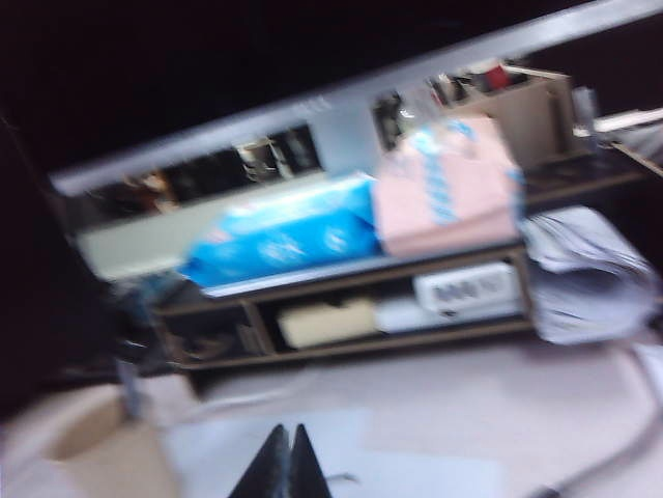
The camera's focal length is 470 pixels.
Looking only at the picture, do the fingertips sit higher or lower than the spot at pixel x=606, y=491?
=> higher
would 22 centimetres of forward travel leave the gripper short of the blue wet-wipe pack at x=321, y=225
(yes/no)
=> yes
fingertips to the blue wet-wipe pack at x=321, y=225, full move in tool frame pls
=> left 1.1 centimetres, down 11.9 centimetres, forward 30.2 centimetres
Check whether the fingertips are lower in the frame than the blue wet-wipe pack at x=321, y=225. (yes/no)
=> yes
